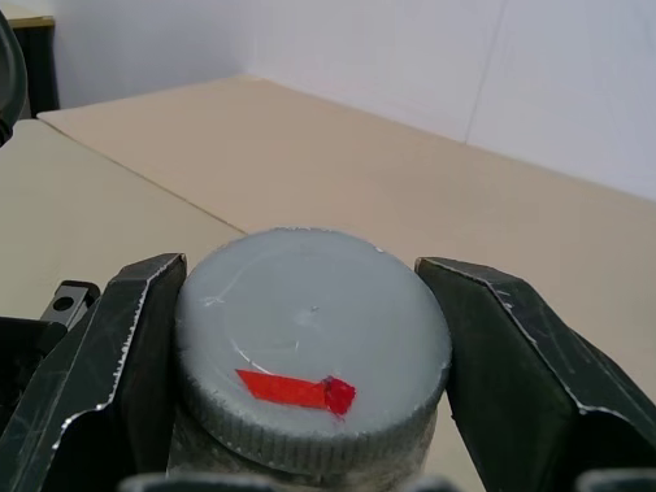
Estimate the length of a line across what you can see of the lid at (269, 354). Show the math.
Actual size ≈ 4.1 cm
Opposite edges: (176, 336), (443, 390)
Apparent size = √((443 − 176)² + (390 − 336)²) = 272 px
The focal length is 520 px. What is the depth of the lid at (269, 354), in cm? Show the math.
Distance = focal length × actual size / apparent size = 520 × 4.1 / 272 = 7.8 cm
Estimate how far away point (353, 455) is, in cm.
6.9
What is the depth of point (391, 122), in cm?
72.1
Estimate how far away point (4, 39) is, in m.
0.148
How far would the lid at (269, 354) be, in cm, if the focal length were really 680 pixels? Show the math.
Distance = focal length × actual size / apparent size = 680 × 4.1 / 272 = 10.2 cm
